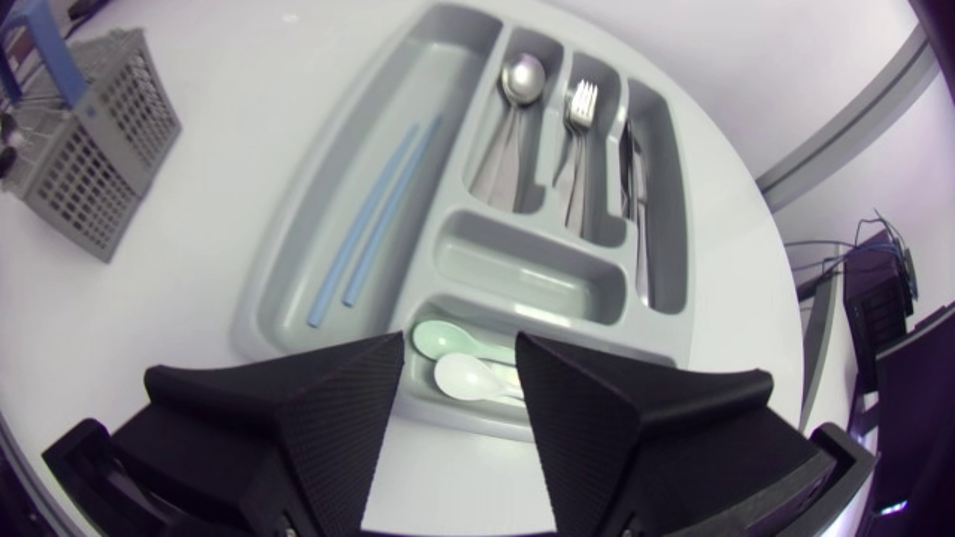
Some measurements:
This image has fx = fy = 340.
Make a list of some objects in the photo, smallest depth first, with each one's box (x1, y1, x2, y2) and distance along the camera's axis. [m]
1. blue chopstick: [306, 124, 418, 328], 0.190 m
2. metal spoon: [434, 352, 524, 401], 0.195 m
3. metal spoon: [412, 321, 515, 365], 0.198 m
4. blue chopstick: [342, 115, 440, 307], 0.203 m
5. gray cutlery tray: [233, 4, 694, 440], 0.221 m
6. metal fork: [555, 81, 598, 236], 0.274 m
7. metal spoon: [472, 54, 546, 212], 0.296 m

